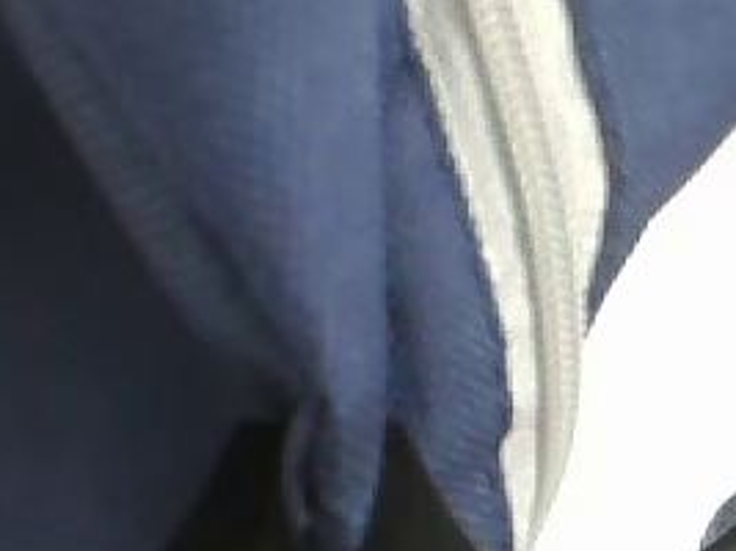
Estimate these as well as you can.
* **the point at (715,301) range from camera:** 48.2 centimeters
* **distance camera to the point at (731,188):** 50.4 centimeters
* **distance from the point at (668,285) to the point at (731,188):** 5.8 centimeters
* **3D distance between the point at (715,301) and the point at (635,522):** 9.3 centimeters
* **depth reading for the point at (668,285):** 46.9 centimeters
